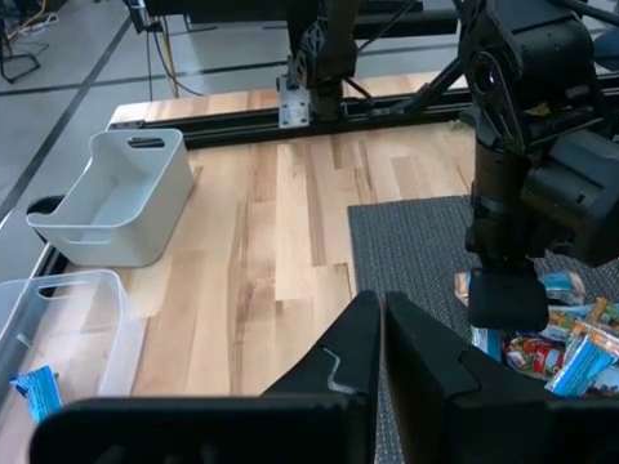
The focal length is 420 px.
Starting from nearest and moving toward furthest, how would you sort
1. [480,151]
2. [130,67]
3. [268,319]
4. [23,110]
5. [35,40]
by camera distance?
1. [480,151]
2. [268,319]
3. [23,110]
4. [130,67]
5. [35,40]

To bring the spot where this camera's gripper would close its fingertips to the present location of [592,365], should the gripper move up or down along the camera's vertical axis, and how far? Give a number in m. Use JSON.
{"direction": "down", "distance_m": 0.090}

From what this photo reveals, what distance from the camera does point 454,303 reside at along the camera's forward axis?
0.447 m

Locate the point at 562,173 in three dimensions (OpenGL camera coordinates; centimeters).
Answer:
(16.5, 3.8, -25.9)

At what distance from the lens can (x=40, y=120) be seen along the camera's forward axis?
2.576m

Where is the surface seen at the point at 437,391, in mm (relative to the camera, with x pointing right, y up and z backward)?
(19, -24, -60)

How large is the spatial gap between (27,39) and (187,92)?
71.72 inches

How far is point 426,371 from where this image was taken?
0.214 ft

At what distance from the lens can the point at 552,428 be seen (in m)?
0.034

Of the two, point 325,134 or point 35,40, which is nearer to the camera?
point 325,134

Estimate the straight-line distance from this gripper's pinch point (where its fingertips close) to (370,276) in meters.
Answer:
0.385

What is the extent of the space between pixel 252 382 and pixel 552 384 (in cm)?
27.3

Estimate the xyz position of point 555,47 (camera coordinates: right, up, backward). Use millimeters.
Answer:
(156, 118, -253)

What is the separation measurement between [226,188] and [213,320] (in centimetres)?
22.7

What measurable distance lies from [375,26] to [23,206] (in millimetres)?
1893

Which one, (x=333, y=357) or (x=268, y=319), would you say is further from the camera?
(x=268, y=319)

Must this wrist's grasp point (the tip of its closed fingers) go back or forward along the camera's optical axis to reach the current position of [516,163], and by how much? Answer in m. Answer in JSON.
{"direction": "forward", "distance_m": 0.186}

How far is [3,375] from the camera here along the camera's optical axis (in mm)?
440

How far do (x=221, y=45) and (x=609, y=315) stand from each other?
10.515 feet

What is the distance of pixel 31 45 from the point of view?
11.088ft

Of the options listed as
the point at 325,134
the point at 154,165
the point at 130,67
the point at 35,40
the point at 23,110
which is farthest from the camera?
the point at 35,40

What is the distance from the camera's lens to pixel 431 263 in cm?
48.9

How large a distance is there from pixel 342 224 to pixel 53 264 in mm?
365

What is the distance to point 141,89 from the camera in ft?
8.937

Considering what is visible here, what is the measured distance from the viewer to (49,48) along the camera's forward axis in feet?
10.863

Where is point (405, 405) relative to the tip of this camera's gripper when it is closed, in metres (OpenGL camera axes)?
(0.000, -0.014, 0.029)

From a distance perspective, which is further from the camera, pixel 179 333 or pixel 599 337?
pixel 179 333
